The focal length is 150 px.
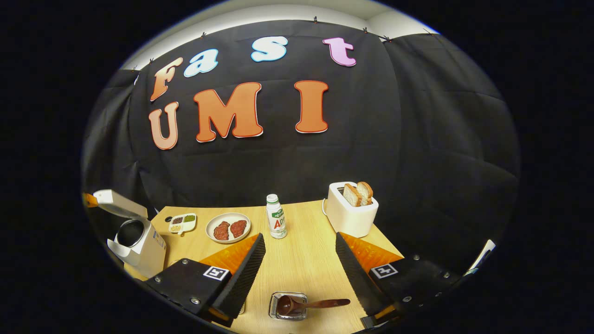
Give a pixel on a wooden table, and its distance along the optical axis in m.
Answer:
[306, 264], 0.344 m

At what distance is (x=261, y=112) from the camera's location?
57.6 cm

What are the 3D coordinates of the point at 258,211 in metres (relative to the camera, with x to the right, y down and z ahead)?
(-0.179, 0.211, 0.638)

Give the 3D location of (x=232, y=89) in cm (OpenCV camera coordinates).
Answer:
(-29.1, -41.2, 52.3)

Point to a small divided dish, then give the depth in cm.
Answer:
[182, 221], 50.8 cm

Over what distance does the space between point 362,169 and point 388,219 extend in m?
0.433

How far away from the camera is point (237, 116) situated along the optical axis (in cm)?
56.9

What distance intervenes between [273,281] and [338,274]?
17.6cm

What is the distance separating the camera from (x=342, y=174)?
2.396 feet

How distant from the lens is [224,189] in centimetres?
69.6

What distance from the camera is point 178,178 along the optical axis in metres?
0.652

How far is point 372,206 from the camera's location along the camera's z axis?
1.161 feet

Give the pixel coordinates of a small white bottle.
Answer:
(276, 222)

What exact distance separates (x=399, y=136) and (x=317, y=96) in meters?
0.542

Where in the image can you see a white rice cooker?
[139,244]

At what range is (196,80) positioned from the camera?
18.49 inches

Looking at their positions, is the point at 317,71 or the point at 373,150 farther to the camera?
the point at 373,150

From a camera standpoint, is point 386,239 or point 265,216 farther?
point 265,216

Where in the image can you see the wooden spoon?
(308, 304)

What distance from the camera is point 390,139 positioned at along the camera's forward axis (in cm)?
69.3

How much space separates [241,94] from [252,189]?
1.688ft

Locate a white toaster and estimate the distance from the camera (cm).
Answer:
(352,214), 35.2 cm
